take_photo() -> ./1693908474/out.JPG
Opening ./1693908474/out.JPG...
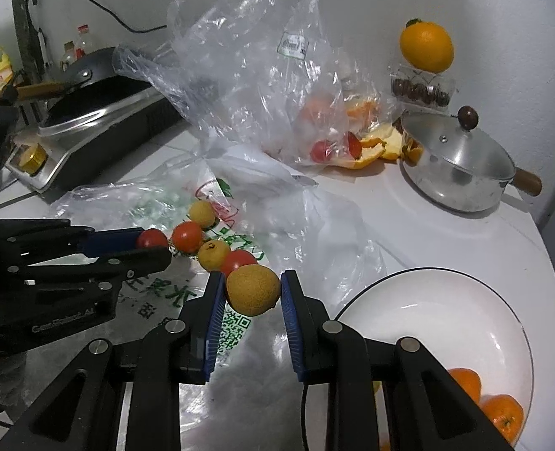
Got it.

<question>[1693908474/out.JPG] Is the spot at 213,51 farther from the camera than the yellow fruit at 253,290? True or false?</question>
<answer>true</answer>
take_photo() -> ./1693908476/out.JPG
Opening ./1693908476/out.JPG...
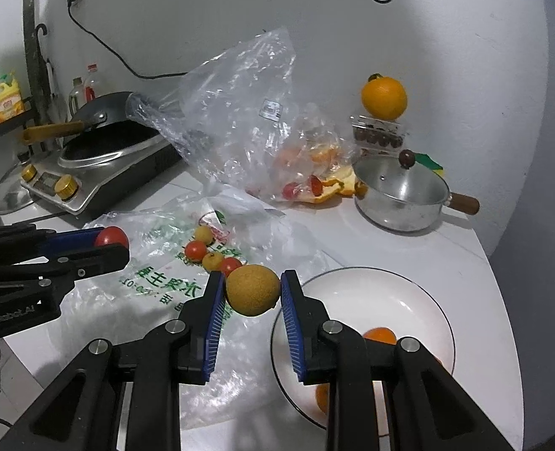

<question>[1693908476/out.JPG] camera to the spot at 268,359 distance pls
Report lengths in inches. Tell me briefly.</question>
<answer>The spot at 268,359 sits about 8.5 inches away.</answer>
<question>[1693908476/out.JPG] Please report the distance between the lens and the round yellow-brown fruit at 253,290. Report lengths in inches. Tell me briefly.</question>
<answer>About 4.3 inches.</answer>
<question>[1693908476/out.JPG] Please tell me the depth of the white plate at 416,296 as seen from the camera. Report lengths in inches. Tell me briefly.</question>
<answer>9.6 inches or so.</answer>
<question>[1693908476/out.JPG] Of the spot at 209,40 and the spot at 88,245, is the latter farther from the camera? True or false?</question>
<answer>false</answer>
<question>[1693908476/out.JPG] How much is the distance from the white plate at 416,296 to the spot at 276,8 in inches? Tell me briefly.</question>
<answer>That's roughly 25.3 inches.</answer>
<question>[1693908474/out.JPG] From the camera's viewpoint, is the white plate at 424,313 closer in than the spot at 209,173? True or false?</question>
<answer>true</answer>
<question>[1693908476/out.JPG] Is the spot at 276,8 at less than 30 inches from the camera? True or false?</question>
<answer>true</answer>
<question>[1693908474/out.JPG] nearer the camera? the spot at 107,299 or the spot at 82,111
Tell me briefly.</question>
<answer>The closer one is the spot at 107,299.</answer>
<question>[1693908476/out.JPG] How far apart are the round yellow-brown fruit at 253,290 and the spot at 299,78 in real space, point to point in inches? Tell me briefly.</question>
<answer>The distance is about 23.4 inches.</answer>
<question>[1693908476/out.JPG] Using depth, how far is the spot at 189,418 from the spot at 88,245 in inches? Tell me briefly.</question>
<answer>6.4 inches</answer>
